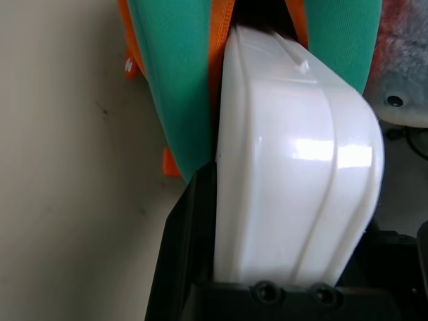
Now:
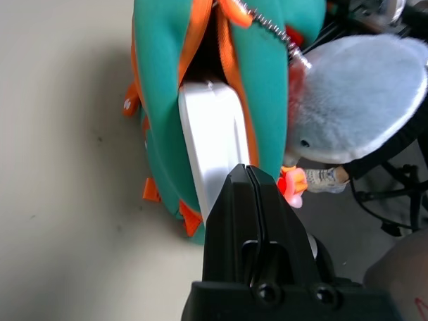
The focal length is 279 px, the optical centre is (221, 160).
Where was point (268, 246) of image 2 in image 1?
on the gripper
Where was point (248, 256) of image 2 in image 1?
on the gripper
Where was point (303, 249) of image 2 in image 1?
on the gripper
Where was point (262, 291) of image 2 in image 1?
on the gripper
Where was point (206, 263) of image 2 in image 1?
on the gripper
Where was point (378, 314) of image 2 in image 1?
on the gripper
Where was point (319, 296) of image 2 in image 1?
on the gripper
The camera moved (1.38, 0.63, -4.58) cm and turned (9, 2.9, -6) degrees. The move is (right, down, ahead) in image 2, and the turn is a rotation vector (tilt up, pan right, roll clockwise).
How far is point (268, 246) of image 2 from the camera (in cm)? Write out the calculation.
In image 1: it moves with the camera, so can't triangulate
Depth by eye ≈ 8.5 cm
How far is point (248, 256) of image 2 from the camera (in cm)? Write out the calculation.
In image 1: it moves with the camera, so can't triangulate
Depth by eye ≈ 8.6 cm
